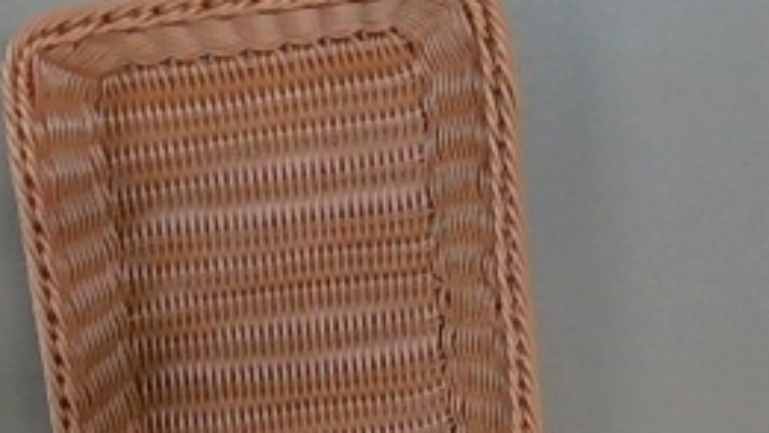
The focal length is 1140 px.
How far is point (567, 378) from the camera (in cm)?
62.0
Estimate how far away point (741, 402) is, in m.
0.620
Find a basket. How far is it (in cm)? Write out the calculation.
Position in the image: (266, 175)
Opposite edges: (42, 348), (527, 282)
Apparent size = √((527 − 42)² + (348 − 282)²) = 489 px
Real size ≈ 24.2 cm
Distance = focal length × real size ÷ apparent size = 1140 × 24.2 ÷ 489 = 56.4 cm
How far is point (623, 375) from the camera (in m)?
0.619
